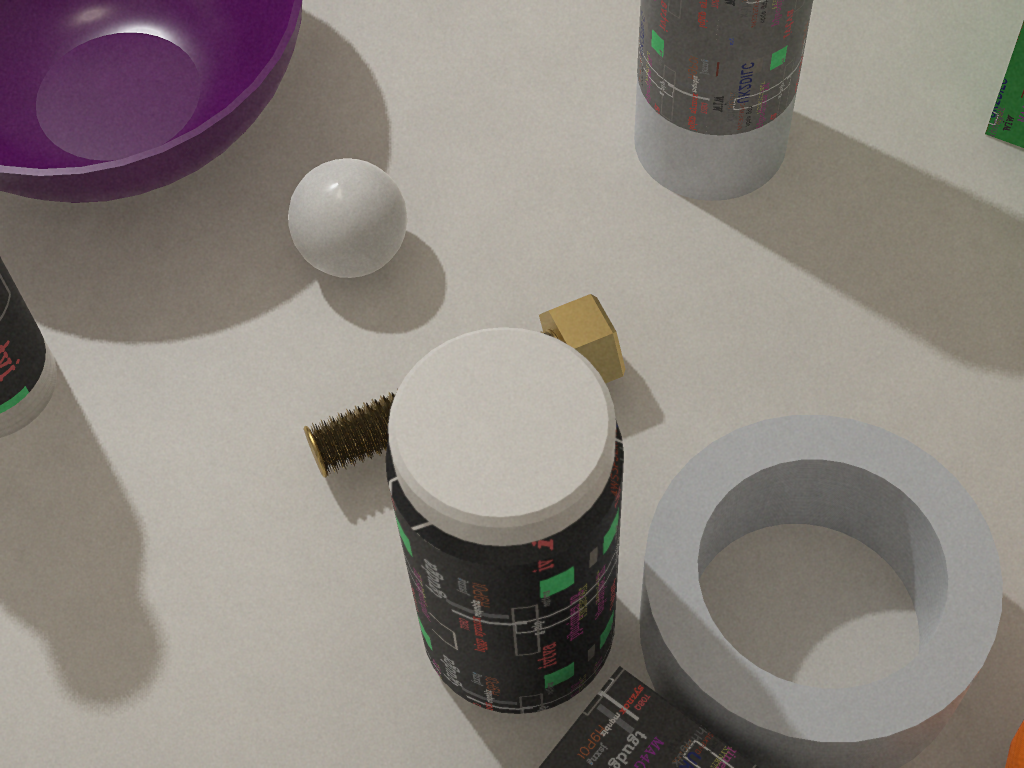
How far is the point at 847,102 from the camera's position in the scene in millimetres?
652

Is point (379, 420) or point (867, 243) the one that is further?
point (867, 243)

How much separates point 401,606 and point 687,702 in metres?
0.106

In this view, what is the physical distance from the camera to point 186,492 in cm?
57.5

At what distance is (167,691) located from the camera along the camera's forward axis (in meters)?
0.538

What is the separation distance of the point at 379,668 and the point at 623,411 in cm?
12.7

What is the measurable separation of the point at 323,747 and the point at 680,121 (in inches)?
10.02

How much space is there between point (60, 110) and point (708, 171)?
261 mm

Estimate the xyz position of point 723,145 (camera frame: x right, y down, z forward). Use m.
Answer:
(0.078, -0.088, 0.601)

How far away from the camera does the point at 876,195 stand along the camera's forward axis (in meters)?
0.629

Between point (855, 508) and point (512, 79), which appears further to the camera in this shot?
point (512, 79)

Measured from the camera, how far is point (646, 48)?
583mm

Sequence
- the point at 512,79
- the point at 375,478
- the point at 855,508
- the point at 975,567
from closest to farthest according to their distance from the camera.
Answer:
the point at 975,567 < the point at 855,508 < the point at 375,478 < the point at 512,79

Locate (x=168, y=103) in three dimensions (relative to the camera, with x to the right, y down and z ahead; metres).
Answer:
(-0.138, -0.113, 0.658)

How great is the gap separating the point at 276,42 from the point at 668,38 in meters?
0.166

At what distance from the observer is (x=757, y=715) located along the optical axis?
0.478 meters

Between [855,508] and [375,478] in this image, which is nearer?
[855,508]

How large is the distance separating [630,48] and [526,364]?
0.912 ft

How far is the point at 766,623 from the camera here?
543 mm

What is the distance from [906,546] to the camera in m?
0.532

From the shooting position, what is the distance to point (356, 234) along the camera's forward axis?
1.919ft

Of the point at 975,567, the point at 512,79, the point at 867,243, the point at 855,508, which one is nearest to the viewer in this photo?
the point at 975,567

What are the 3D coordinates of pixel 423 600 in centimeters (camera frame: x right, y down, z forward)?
(-2.6, 6.3, 47.6)
